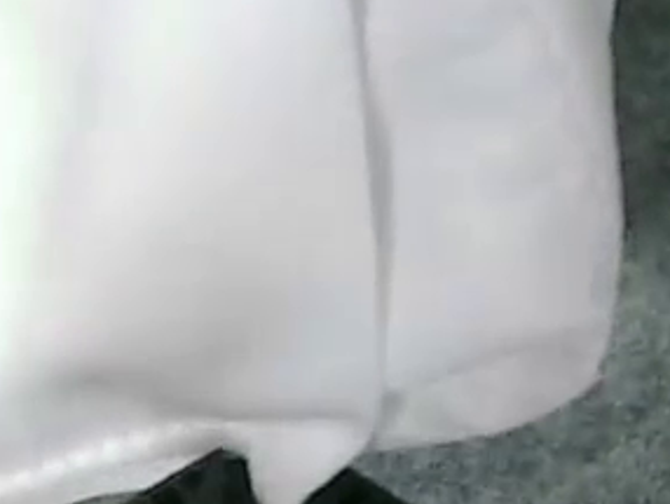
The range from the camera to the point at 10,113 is 5 inches.
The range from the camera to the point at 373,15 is 4 inches.
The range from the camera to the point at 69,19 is 4 inches.
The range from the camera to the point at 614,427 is 6 inches.
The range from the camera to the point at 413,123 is 5 inches.
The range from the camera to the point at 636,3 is 5 inches.
